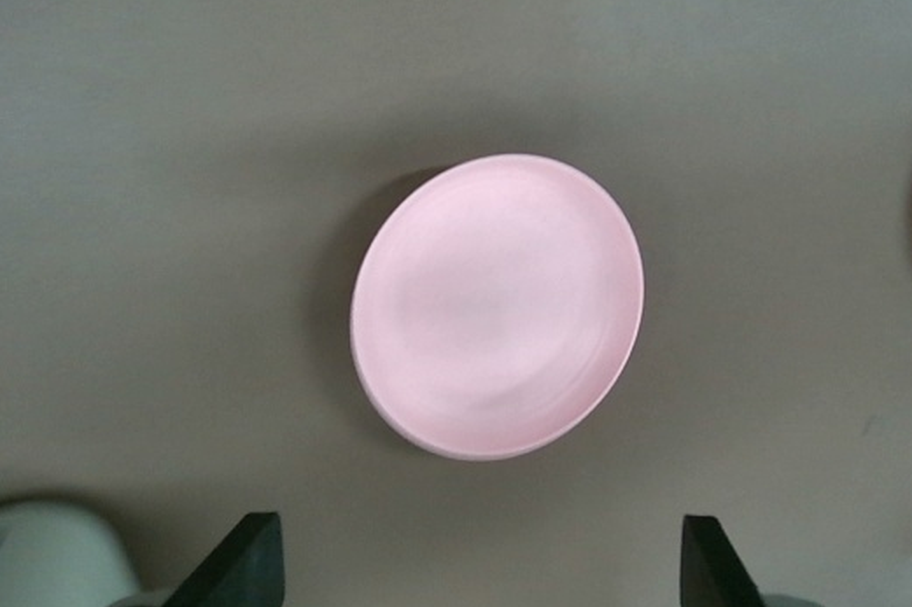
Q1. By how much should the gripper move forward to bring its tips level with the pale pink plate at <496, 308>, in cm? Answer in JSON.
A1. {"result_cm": 29.2}

